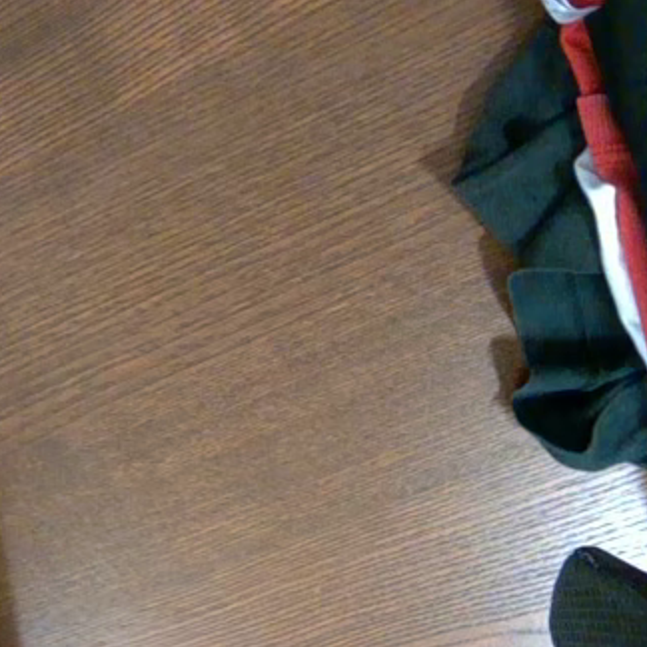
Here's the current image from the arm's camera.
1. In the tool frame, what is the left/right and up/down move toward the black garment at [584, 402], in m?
0.123 meters to the right, then 0.049 meters down.
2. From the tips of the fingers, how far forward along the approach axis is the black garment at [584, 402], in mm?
138 millimeters.
